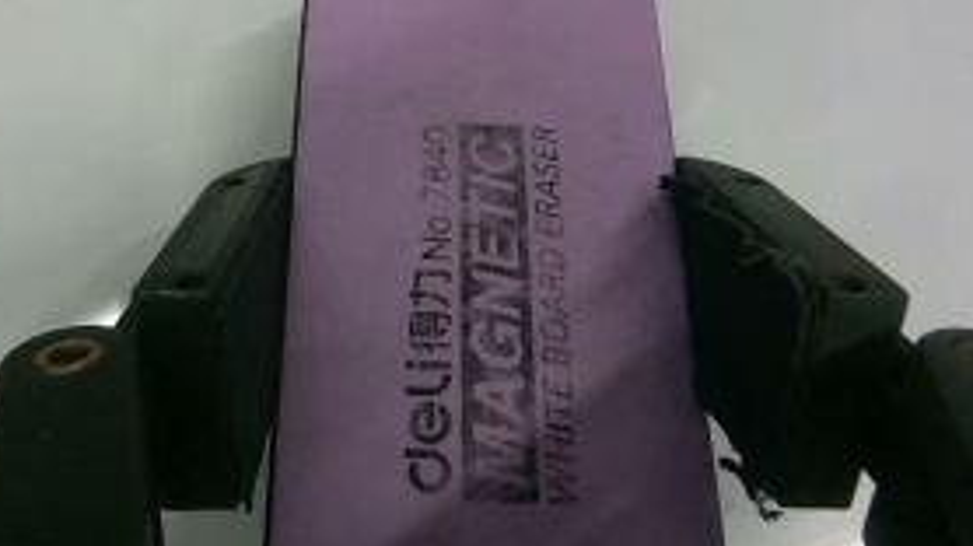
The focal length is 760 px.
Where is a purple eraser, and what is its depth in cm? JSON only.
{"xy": [495, 484], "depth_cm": 7.8}
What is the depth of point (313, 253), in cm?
8.6
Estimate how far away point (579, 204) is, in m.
0.090
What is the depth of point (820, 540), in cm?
11.0
